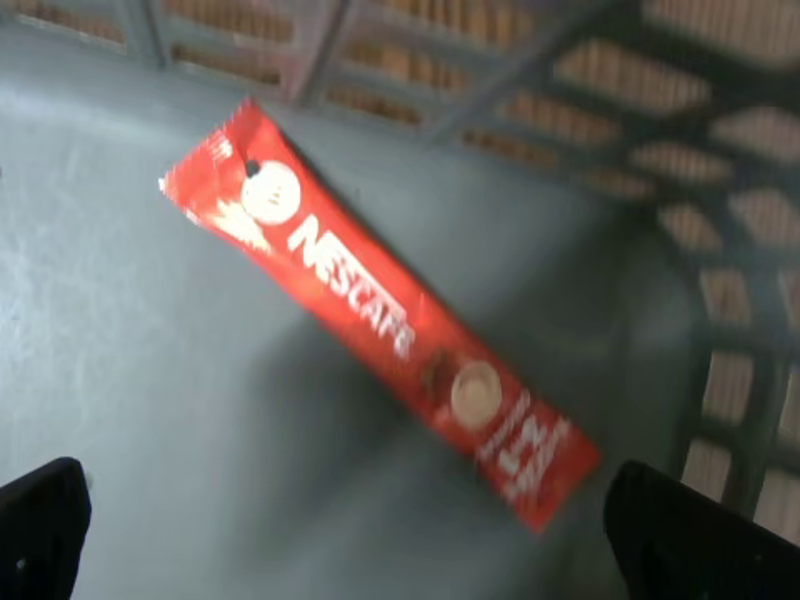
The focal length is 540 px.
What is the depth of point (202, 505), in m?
0.16
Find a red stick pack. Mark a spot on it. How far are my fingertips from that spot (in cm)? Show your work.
Where the fingertips would meet: pixel (337, 492), depth: about 9.5 cm
Red stick pack: pixel (242, 185), depth: about 14.6 cm
Forward = object depth - fingertip depth = 14.6 - 9.5 = 5.1 cm
Right of the fingertips: about -2.6 cm
Down from the fingertips: about -6.5 cm
Total distance = sqrt(forward^2 + right^2 + down^2) = sqrt(5.1^2 + (-2.6)^2 + (-6.5)^2) = 8.7 cm
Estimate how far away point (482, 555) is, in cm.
17.4
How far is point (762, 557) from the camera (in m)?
0.06
